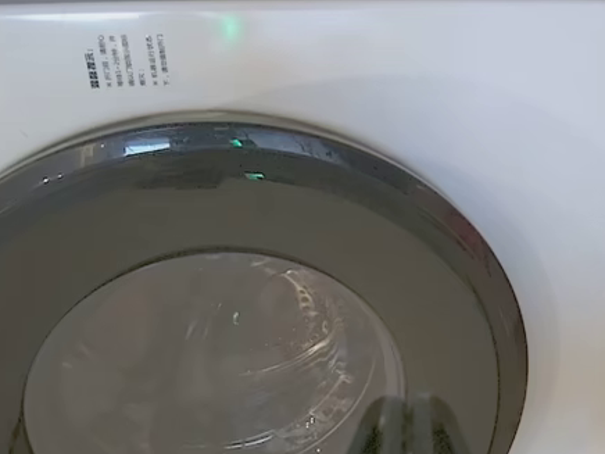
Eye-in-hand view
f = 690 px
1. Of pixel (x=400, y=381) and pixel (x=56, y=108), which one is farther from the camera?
pixel (x=400, y=381)
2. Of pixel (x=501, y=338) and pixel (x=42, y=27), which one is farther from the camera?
pixel (x=501, y=338)
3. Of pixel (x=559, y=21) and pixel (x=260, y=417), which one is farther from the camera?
pixel (x=260, y=417)
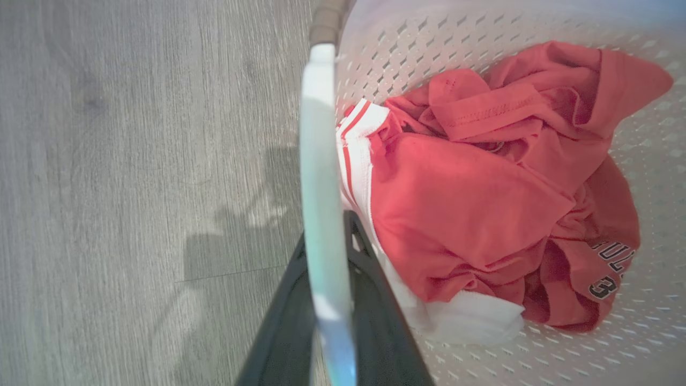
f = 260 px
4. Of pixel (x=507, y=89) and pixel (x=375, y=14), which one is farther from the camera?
pixel (x=507, y=89)
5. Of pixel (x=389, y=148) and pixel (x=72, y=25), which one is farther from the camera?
pixel (x=72, y=25)
